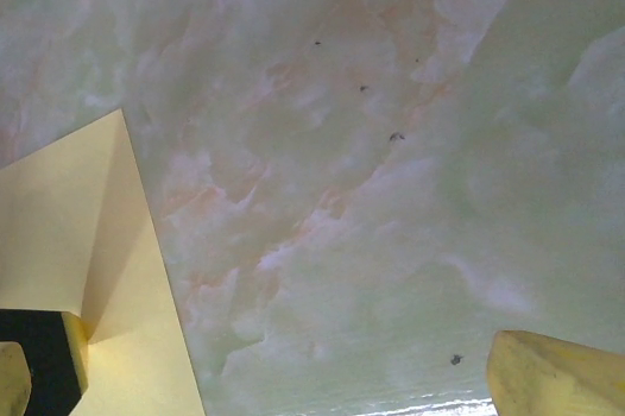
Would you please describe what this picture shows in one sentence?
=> A creased yellow paper and a dark block with a yellow side lie on a shiny marbled surface dotted with a few small dark specks, with yellow gripper fingers at the lower edges.
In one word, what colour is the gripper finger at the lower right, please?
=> Yellow
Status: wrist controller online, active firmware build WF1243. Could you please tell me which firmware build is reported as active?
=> The active firmware build is WF1243.
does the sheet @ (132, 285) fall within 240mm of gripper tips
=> yes
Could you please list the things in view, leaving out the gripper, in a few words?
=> Creased paper, dark-and-yellow block, marbled surface, small dark specks
